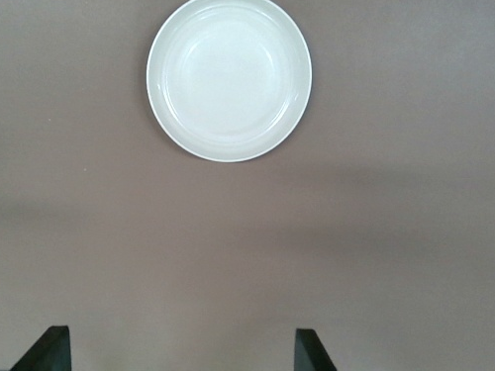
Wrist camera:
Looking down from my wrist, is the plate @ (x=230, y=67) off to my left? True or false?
False.
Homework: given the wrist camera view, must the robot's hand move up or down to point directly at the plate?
Up.
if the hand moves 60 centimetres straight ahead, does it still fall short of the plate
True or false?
False.
